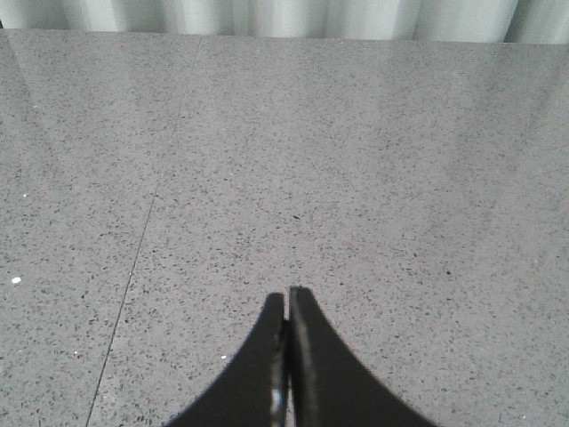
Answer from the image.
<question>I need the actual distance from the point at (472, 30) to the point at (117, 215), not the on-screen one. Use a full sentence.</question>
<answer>The real-world distance between the point at (472, 30) and the point at (117, 215) is approximately 56.6 cm.</answer>
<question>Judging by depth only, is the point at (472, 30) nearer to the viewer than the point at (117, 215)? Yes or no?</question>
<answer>no</answer>
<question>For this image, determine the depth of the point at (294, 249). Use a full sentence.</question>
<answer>The point at (294, 249) sits 34.5 cm from the camera.</answer>
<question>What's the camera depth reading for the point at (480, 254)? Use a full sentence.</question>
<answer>The scene depth at the point at (480, 254) is 34.8 cm.</answer>
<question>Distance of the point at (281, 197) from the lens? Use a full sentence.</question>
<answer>The point at (281, 197) sits 38.8 cm from the camera.</answer>
